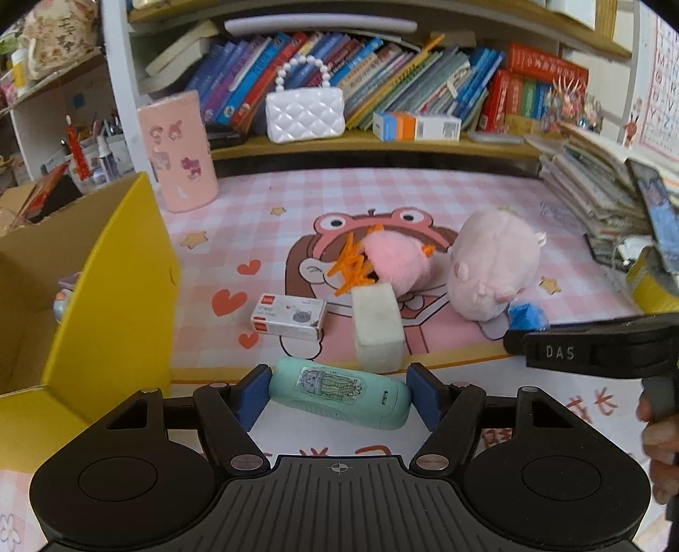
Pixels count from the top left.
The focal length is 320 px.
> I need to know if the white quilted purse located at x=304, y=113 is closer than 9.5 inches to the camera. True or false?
False.
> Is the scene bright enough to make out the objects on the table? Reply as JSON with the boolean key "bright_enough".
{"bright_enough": true}
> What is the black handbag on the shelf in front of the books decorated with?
The handbag is white rather than black, and it has a handle of pearl-like beads.
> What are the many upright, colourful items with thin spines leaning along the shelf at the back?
They are books.
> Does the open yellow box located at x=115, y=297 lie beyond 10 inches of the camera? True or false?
False.
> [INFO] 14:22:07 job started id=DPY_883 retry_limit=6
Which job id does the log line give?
The log line gives the job id DPY_883.
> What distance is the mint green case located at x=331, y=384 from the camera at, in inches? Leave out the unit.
5
